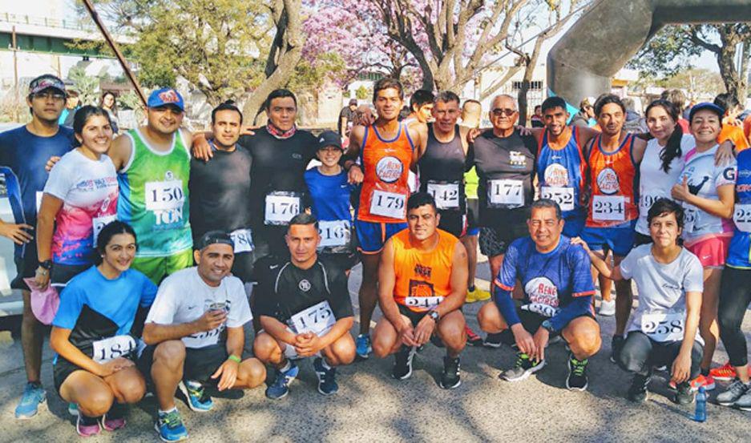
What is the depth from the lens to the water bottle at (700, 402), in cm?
352.9
